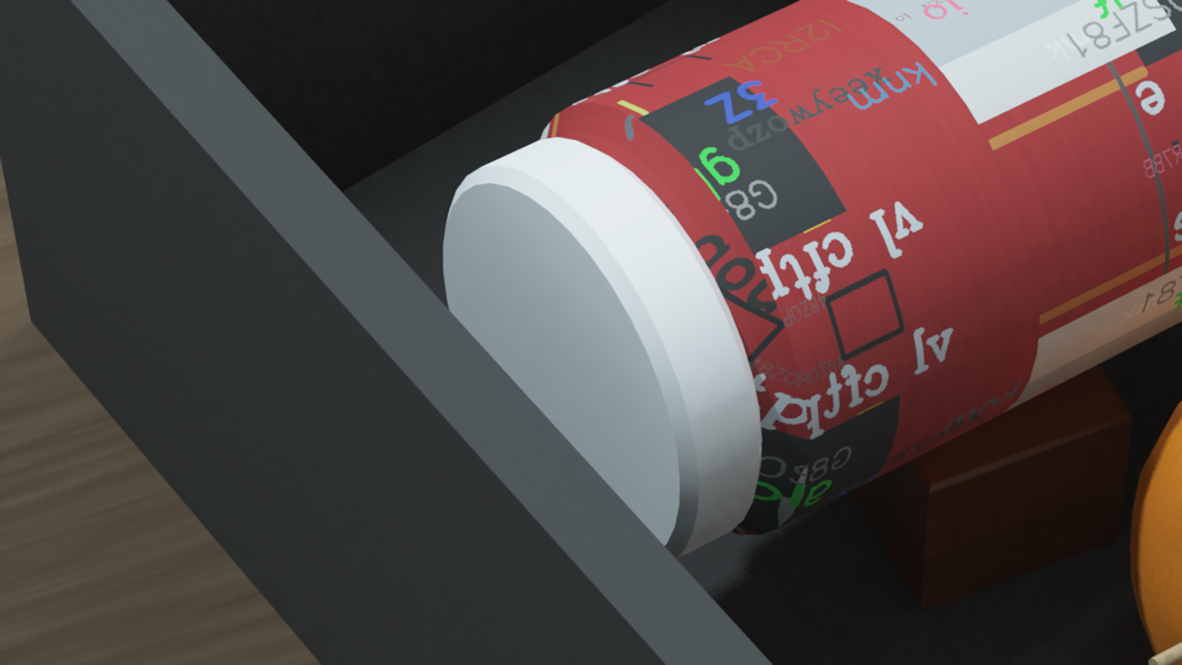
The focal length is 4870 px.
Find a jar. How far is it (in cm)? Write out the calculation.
Location: (830, 245)
Opposite edges: (748, 24), (959, 435)
Size in pixels = √((959 - 748)² + (435 - 24)²) = 462 px
Physical size ≈ 7.1 cm
Depth = focal length × physical size / size in pixels = 4870 × 7.1 / 462 = 74.8 cm
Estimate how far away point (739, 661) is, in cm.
66.3
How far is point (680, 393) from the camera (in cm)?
70.5
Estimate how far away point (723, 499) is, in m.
0.719
